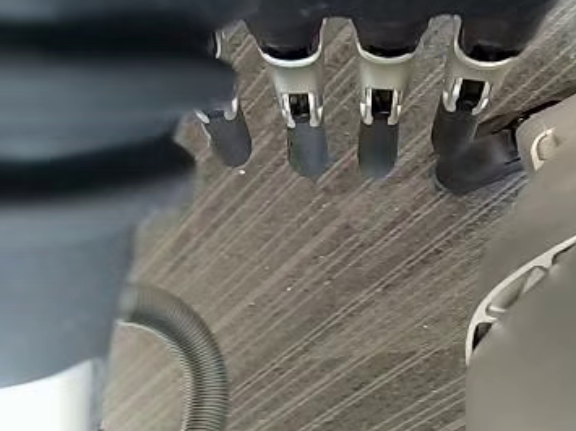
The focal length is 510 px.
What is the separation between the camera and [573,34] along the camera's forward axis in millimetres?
535

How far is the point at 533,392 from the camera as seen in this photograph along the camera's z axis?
0.436 feet

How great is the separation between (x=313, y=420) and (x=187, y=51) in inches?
32.62

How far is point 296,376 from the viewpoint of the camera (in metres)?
0.80

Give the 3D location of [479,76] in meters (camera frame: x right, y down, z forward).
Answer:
(0.053, -0.038, 0.141)

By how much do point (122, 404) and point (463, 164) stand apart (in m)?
0.73

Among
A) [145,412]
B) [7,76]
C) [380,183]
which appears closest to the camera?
[7,76]

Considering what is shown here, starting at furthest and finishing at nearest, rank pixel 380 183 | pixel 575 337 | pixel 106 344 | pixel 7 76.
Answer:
pixel 380 183
pixel 575 337
pixel 106 344
pixel 7 76

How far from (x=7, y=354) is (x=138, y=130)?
0.03m

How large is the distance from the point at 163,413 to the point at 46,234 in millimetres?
943

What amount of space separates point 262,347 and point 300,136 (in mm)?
685

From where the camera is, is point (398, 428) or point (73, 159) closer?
point (73, 159)

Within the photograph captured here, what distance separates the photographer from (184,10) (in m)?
0.06

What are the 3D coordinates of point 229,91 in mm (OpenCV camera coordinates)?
(-8, -18, 76)

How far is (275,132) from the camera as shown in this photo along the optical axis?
703 millimetres

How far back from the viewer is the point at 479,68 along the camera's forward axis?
0.446 feet

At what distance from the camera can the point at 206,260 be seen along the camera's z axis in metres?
0.80

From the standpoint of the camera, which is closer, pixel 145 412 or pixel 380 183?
pixel 380 183

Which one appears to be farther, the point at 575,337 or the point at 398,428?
the point at 398,428

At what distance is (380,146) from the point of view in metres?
0.20

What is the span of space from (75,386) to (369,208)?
622 mm

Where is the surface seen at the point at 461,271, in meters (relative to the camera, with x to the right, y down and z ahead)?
(0.228, 0.075, 0.652)

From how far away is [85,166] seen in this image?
0.197 ft
